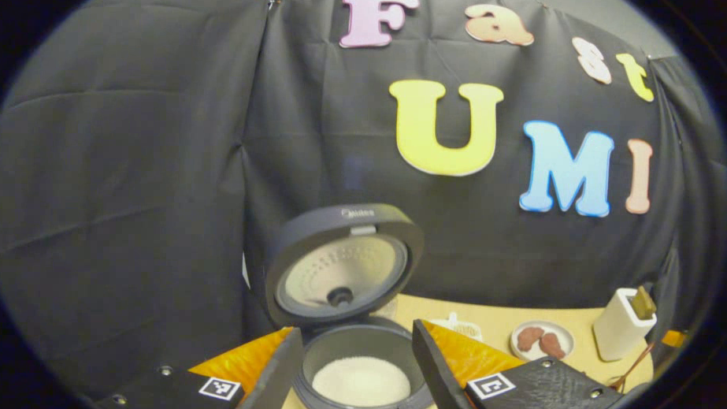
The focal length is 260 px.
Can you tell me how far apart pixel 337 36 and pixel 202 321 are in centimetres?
125.9

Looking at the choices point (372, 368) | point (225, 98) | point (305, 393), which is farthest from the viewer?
point (225, 98)

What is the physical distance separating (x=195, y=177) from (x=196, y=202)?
89 mm

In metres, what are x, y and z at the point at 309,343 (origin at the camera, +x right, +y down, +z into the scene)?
(-0.091, 0.265, 0.358)

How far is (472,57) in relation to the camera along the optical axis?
2.061 feet

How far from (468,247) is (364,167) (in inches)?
17.17

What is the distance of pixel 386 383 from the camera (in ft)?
1.177

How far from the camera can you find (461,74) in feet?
2.135

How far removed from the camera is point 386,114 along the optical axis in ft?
2.412

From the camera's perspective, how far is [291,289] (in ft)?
1.086

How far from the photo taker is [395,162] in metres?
0.751

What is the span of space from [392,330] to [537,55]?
1.021 metres

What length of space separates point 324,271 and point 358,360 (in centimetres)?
26.2

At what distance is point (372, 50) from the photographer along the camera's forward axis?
27.75 inches

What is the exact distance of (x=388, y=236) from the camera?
33.0 centimetres

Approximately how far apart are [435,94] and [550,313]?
93.1cm

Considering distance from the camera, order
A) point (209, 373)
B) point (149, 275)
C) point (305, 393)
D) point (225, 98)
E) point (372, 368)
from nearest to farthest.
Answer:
1. point (209, 373)
2. point (305, 393)
3. point (372, 368)
4. point (149, 275)
5. point (225, 98)

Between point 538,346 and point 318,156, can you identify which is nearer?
point 538,346

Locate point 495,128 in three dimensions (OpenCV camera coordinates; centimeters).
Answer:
(40.2, -26.5, 65.8)

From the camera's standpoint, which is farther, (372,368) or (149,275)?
(149,275)

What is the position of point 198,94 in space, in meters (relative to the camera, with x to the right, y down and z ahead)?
(-0.537, -0.418, 0.623)

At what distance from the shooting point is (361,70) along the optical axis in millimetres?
728

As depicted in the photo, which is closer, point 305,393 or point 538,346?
point 305,393
